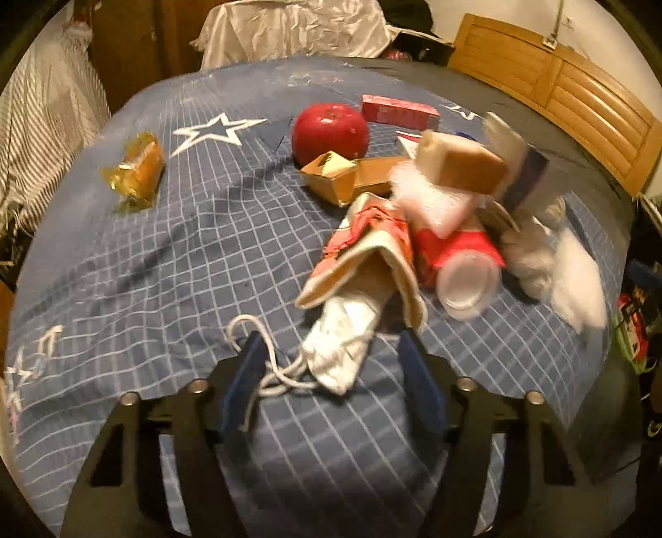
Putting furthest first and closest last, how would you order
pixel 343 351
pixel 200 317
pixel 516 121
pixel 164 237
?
pixel 516 121 → pixel 164 237 → pixel 200 317 → pixel 343 351

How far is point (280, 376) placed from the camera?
10.4cm

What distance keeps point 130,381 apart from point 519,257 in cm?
24.9

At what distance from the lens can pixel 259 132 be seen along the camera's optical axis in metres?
0.29

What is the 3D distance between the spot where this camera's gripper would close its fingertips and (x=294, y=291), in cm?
3.5

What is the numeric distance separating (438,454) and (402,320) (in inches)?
2.88

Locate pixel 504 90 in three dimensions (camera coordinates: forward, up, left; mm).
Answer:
(939, 1085, -1006)

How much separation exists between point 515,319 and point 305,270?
0.14 m

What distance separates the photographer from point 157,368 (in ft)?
0.34

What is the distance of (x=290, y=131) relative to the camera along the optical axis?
293mm

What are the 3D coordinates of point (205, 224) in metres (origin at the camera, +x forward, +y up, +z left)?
(0.163, 0.035, 0.092)

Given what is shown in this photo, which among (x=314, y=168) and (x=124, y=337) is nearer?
(x=124, y=337)

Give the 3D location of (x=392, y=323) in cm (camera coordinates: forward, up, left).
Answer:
(13.0, -2.6, -3.1)

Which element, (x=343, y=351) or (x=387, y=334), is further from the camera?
(x=387, y=334)

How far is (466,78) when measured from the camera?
37.78 inches

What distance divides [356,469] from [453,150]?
0.551ft

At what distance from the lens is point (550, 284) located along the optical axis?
13.0 centimetres

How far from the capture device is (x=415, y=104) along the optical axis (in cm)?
34.4

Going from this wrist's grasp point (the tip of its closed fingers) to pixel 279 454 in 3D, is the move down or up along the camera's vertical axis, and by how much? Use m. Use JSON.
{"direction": "down", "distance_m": 0.043}

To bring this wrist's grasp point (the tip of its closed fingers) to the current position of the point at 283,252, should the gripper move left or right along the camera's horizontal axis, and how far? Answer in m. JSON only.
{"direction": "left", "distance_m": 0.031}

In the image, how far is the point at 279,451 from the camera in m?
0.09

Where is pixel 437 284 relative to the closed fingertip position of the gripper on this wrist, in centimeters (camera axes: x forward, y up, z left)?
(0.0, 2.9, -5.7)

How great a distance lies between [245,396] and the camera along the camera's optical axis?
0.08 meters

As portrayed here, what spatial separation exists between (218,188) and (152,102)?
0.62m

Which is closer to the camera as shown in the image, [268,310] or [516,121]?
[268,310]

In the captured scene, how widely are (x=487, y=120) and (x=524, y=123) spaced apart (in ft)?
2.78

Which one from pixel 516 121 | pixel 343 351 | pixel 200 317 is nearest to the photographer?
pixel 343 351
